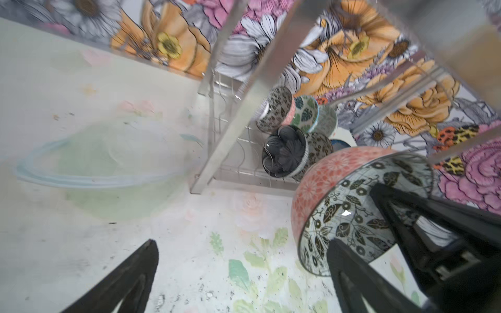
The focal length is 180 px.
### What distance along the pointing axis separates the jaws from the bowl at x=350, y=206? No need to be exact. Spell it out.
eight centimetres

### Should the end effector go left or right so it's aligned with the bowl at x=350, y=206?
right

